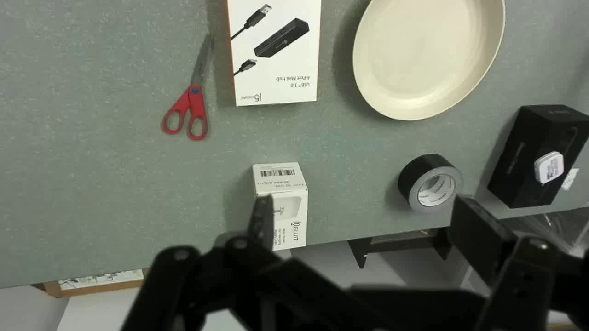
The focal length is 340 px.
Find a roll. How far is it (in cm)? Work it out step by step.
Position in the image: (436, 192)
Endpoints: (406, 199), (453, 166)
Size in pixels = sqrt((453 - 406)^2 + (199 - 166)^2) = 57 px
Actual size ≈ 11.0 cm
Depth = focal length * actual size / size in pixels = 340 * 11.0 / 57 = 65.6 cm
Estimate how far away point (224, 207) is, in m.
0.667
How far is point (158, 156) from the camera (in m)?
0.584
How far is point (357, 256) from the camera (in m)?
0.920
